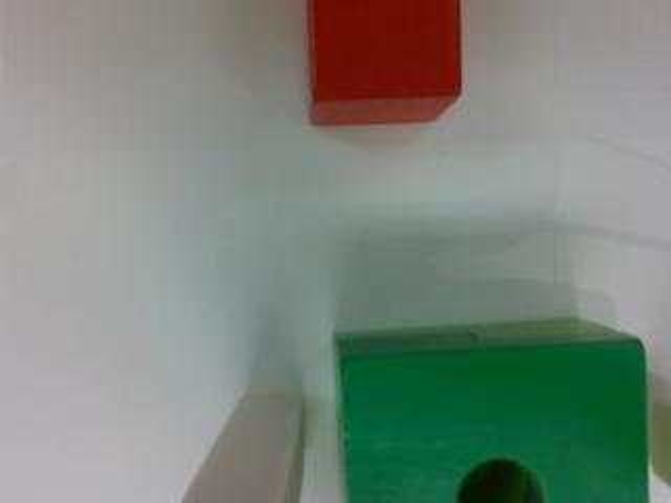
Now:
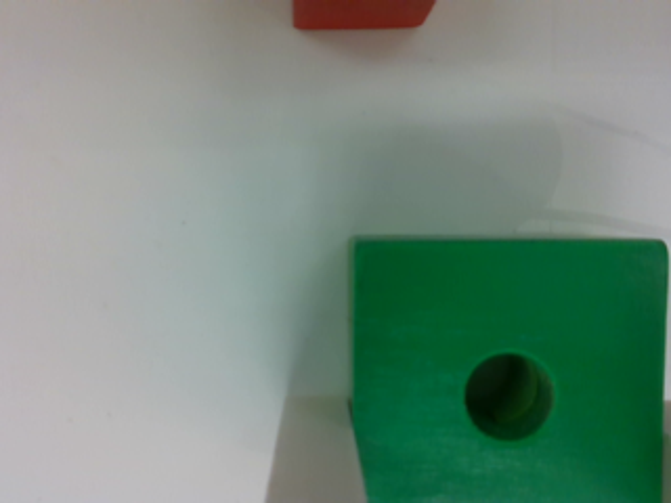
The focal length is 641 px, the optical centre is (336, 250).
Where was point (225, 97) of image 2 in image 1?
[242, 191]
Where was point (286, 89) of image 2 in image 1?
[301, 182]
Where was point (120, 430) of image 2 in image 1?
out of view
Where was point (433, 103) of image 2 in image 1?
[446, 195]
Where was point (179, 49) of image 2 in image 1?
[197, 144]
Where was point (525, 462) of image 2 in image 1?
out of view
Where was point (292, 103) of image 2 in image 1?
[307, 196]
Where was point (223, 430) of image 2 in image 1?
out of view
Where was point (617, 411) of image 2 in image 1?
out of view
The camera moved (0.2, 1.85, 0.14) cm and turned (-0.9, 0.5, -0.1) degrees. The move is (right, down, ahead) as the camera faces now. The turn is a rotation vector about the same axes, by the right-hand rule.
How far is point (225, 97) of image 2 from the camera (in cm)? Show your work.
Match in image 1: (242, 191)
Lens distortion: small
Corrected for the turn = (242, 191) rotated by (0.9, -0.5, 0.1) degrees = (236, 181)
Parallax in y = 181 − 97 = 84 px
Pixels from centre = 181 − 250 = -69 px
Depth = (focal length × move down − pixels from centre × move ahead) / parallax = (641 × 1.85 − (-69) × 0.14) / 84 = (1185.85 − (-9.66)) / 84 = 1195.51 / 84 = 14.2 cm
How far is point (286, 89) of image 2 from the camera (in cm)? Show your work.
Match in image 1: (301, 182)
Lens distortion: small
Corrected for the turn = (301, 182) rotated by (0.9, -0.5, 0.1) degrees = (295, 172)
Parallax in y = 172 − 89 = 83 px
Pixels from centre = 172 − 250 = -78 px
Depth = (focal length × move down − pixels from centre × move ahead) / parallax = (641 × 1.85 − (-78) × 0.14) / 83 = (1185.85 − (-10.92)) / 83 = 1196.77 / 83 = 14.4 cm
